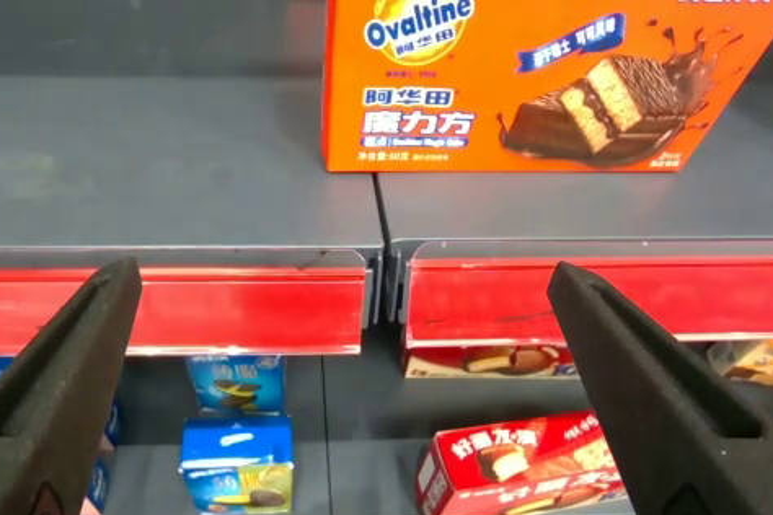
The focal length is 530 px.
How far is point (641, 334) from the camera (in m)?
0.097
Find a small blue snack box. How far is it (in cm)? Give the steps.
Pixel: (235, 453)
Edge pixels: (180, 467), (292, 463)
Size in the image = sqrt((292 - 180)^2 + (467 - 463)^2) = 112 px
True size: about 9.7 cm
Distance = focal length * true size / size in the image = 530 * 9.7 / 112 = 45.9 cm
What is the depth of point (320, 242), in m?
0.226
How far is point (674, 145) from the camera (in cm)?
24.3
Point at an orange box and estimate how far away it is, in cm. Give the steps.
Pixel: (535, 83)
Edge pixels: (325, 85), (739, 85)
Size in the image = 739 - 325 = 414 px
True size: about 17.5 cm
Distance = focal length * true size / size in the image = 530 * 17.5 / 414 = 22.4 cm
